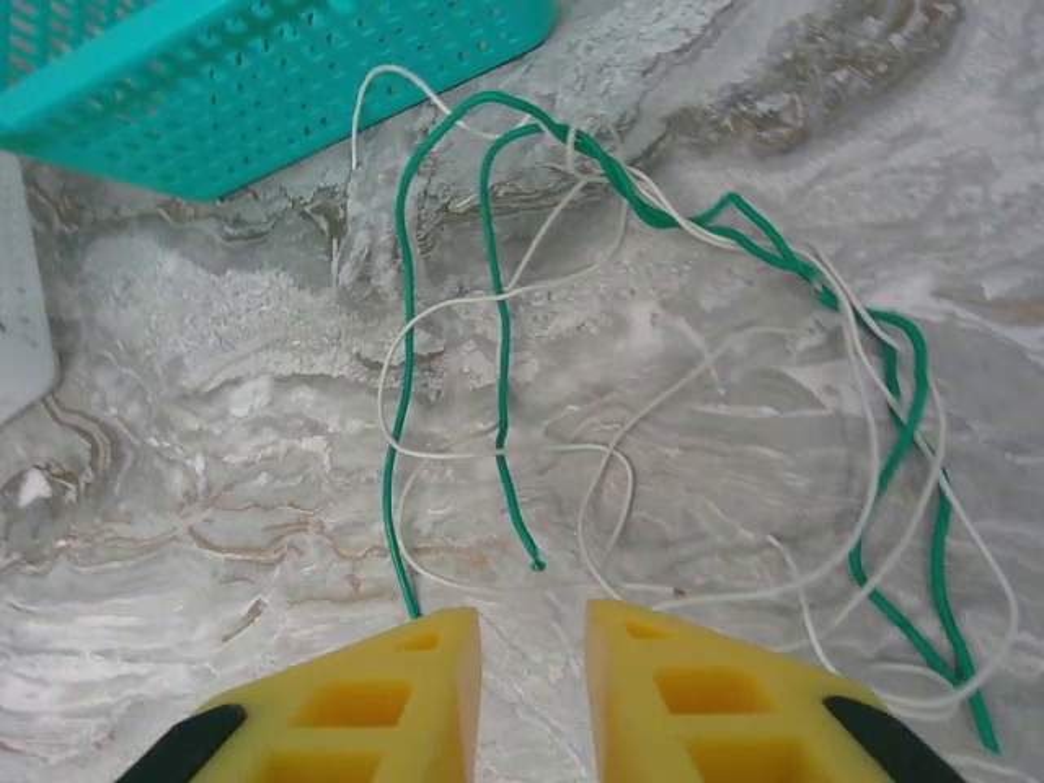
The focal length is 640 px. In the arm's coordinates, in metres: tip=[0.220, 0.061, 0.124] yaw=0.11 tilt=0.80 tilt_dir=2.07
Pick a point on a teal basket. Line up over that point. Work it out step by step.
Teal basket: at (186, 98)
Going straight down, the gripper lands at: (665, 602)
Offset right in the picture ≈ -0.143 m
Offset up in the picture ≈ 0.173 m
Picture right, in the arm's axes = (cos(yaw), sin(yaw)) = (cos(0.11), sin(0.11)) = (0.994, 0.110)
Picture up, in the arm's axes = (-sin(yaw), cos(yaw)) = (-0.110, 0.994)
Move = offset right × picture right + offset up × picture up = -0.143 × (0.994, 0.110) + 0.173 × (-0.110, 0.994) = (-0.161, 0.156) m
Goal = tip + move = (0.220, 0.061) + (-0.161, 0.156) = (0.059, 0.217) m
Length of the move = √((-0.161)² + 0.156²) = 0.224 m
Already lined up (within 0.02 m)? 0.224 ≥ 0.02, so no
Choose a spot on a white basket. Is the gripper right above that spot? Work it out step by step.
White basket: at (26, 358)
Going straight down, the gripper lands at: (665, 602)
Offset right in the picture ≈ -0.283 m
Offset up in the picture ≈ 0.110 m
Picture right, in the arm's axes = (cos(yaw), sin(yaw)) = (cos(0.11), sin(0.11)) = (0.994, 0.110)
Picture up, in the arm's axes = (-sin(yaw), cos(yaw)) = (-0.110, 0.994)
Move = offset right × picture right + offset up × picture up = -0.283 × (0.994, 0.110) + 0.110 × (-0.110, 0.994) = (-0.293, 0.078) m
Goal = tip + move = (0.220, 0.061) + (-0.293, 0.078) = (-0.073, 0.139) m
Length of the move = √((-0.293)² + 0.078²) = 0.303 m
Lined up (within 0.02 m)? 0.303 ≥ 0.02, so no
